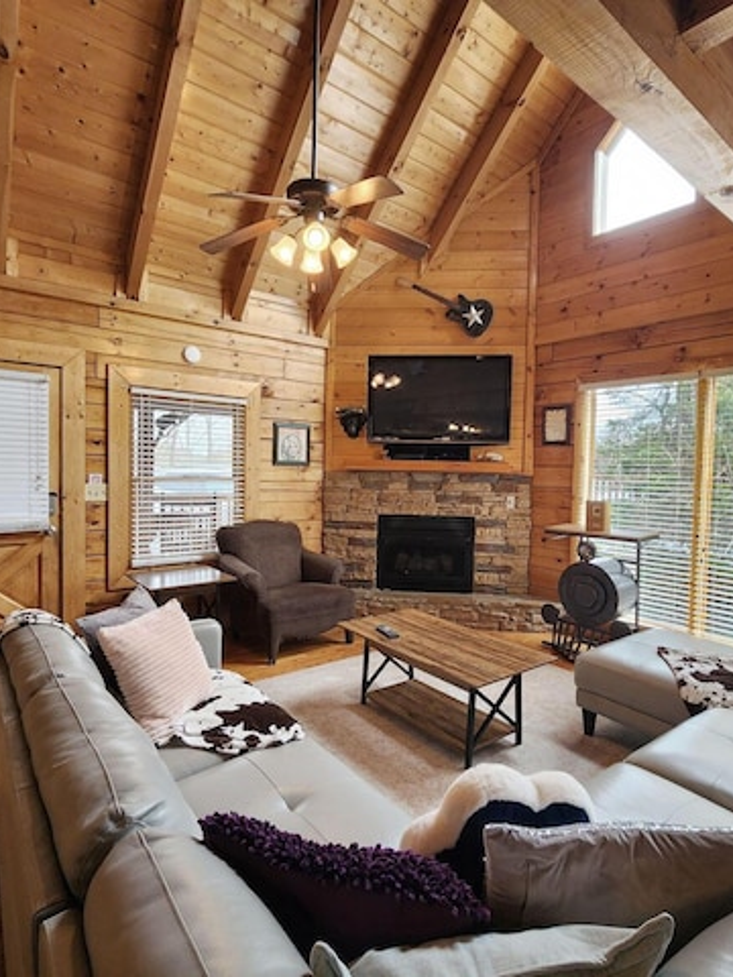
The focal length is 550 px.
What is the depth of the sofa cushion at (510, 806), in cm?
106.9
